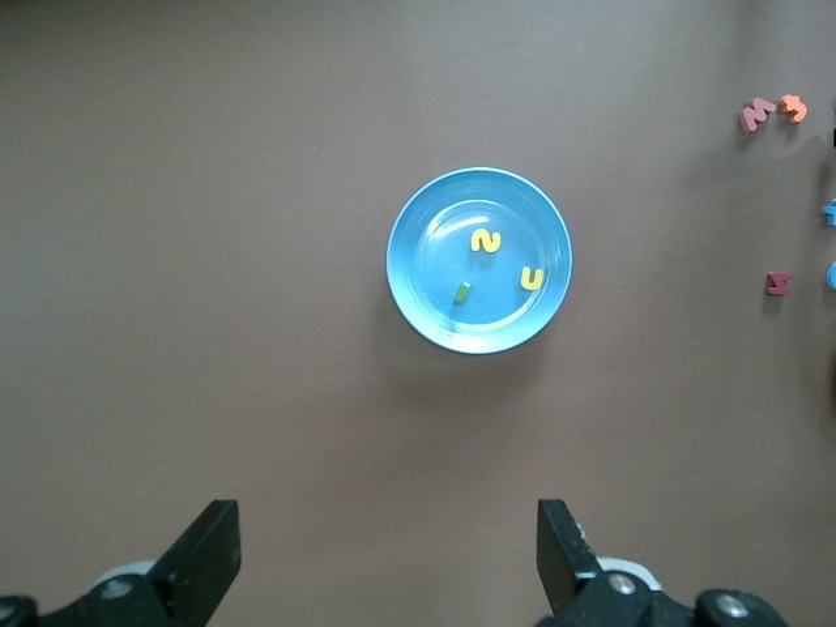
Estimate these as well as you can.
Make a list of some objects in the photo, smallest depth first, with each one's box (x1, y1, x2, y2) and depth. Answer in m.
yellow letter: [472, 229, 502, 253], 0.551 m
yellow letter: [521, 266, 543, 291], 0.556 m
blue plate: [387, 167, 572, 354], 0.557 m

